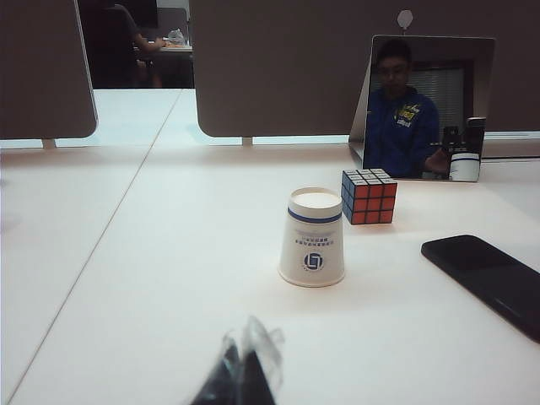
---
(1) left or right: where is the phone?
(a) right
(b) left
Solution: (a) right
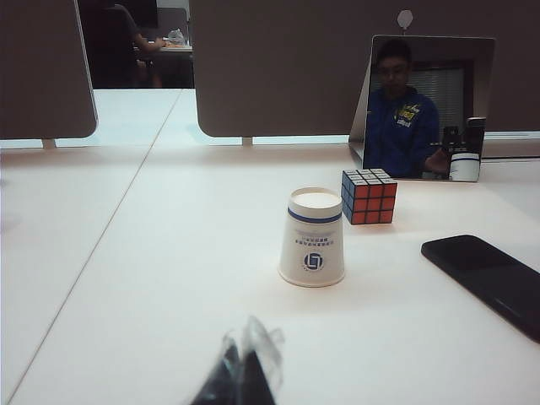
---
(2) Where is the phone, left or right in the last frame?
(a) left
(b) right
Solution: (b) right
